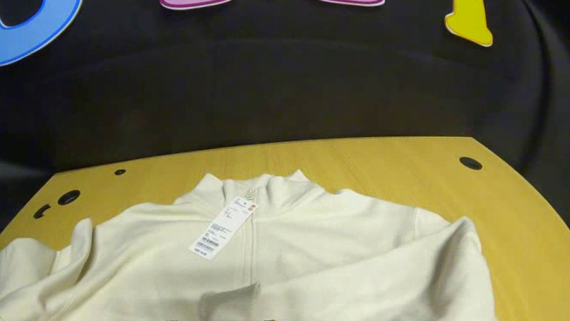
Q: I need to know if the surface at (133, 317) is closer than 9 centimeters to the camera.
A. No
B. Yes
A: A
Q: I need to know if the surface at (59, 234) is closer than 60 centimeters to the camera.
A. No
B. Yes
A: B
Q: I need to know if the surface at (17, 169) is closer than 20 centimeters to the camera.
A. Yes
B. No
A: B
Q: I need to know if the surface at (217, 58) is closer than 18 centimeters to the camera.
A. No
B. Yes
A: A
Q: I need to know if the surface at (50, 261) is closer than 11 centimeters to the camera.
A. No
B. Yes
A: A
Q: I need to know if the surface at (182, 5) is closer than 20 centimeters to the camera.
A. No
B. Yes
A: A
